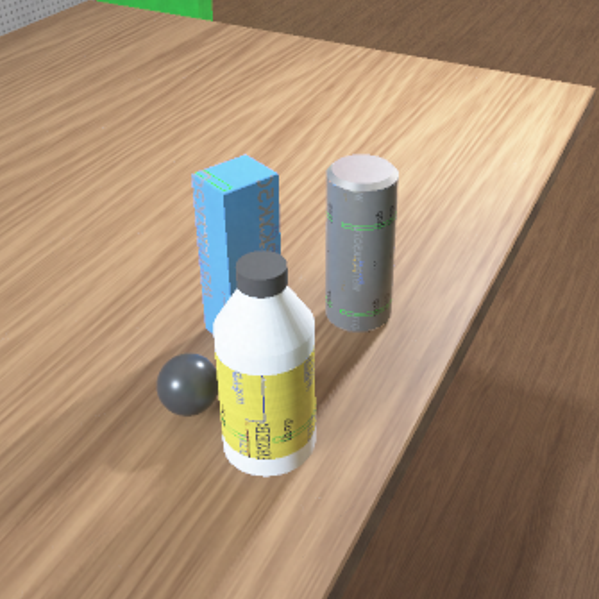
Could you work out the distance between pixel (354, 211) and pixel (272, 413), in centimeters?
16 cm

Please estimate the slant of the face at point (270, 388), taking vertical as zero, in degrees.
0°

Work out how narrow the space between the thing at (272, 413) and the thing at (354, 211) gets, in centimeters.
9 cm

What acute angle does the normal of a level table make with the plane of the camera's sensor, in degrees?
37°

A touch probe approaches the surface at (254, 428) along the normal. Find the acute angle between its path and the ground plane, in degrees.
0°

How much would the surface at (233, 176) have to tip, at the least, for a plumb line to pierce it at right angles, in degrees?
0°

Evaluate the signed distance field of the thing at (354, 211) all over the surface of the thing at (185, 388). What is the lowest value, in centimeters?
11 cm

